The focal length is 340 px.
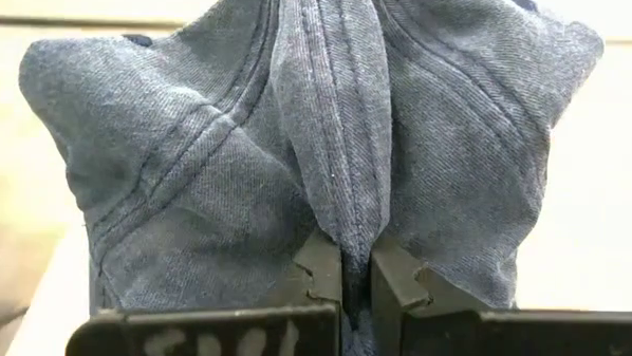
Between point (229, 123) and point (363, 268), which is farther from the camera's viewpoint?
point (229, 123)

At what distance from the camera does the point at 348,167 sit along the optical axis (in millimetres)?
92

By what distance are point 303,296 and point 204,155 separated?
64 millimetres

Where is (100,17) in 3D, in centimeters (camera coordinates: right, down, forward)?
(-36.2, -27.0, 57.6)

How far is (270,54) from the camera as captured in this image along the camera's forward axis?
4.73 inches

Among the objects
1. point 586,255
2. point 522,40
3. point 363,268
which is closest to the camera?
point 363,268

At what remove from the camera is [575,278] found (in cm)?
34.1

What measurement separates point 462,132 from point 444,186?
1.7cm

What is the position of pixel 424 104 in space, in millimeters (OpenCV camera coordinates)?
(34, -23, 108)

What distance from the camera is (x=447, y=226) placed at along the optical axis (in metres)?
0.109

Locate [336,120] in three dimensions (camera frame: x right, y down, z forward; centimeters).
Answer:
(0.6, -1.6, 9.4)

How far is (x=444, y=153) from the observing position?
10.5 cm

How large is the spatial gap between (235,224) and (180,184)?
2.1 centimetres

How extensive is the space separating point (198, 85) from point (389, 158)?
7.3 cm

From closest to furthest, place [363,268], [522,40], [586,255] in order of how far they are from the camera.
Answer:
1. [363,268]
2. [522,40]
3. [586,255]

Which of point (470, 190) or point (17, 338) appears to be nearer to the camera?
point (470, 190)

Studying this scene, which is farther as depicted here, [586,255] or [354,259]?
[586,255]

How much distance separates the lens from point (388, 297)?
6.8 centimetres

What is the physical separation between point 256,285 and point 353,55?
0.078m

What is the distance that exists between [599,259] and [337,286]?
0.411 metres

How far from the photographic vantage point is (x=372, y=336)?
0.087 metres

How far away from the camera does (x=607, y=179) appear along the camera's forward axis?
1.286ft

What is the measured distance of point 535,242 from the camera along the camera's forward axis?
36.0 centimetres
